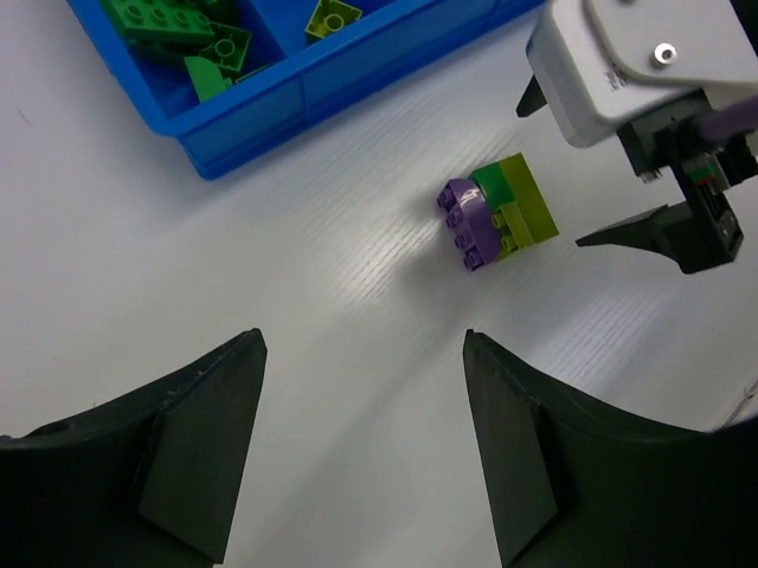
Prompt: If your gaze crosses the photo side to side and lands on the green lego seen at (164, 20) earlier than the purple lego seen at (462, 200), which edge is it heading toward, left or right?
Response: right

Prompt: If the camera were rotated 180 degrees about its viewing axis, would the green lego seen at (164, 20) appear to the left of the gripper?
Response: no

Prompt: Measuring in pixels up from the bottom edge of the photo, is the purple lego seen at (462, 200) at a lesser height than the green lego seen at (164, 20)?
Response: yes

